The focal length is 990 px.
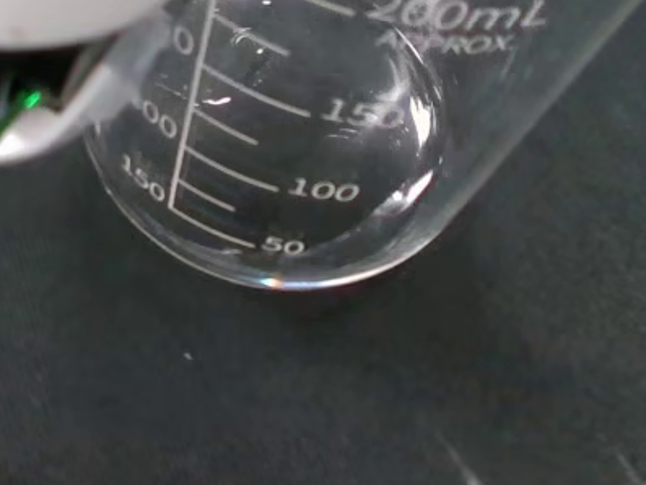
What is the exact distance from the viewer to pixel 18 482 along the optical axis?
126 millimetres

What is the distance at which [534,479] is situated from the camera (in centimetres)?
13.8

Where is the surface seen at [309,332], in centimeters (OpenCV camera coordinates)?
(-0.2, 1.3, 14.5)

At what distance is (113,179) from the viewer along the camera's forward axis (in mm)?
149

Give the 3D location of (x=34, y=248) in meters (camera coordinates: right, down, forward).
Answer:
(-0.043, 0.001, 0.145)

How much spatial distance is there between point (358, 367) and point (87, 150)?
2.16 inches

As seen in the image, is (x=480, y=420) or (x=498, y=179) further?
(x=498, y=179)

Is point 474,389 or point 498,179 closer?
point 474,389

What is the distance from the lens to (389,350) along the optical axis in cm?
14.5

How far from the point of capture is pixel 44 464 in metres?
0.13

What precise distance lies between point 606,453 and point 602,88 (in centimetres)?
7.0

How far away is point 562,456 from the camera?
141 millimetres

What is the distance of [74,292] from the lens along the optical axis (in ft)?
0.47

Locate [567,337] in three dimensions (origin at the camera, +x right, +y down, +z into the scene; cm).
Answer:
(3.6, 1.4, 15.2)

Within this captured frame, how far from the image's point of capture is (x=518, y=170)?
0.17 meters

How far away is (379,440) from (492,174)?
52 mm

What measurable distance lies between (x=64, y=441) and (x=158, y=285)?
0.03 metres

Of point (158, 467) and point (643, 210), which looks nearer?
point (158, 467)

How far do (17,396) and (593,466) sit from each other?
7.9 cm

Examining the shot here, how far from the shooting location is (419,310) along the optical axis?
0.15m
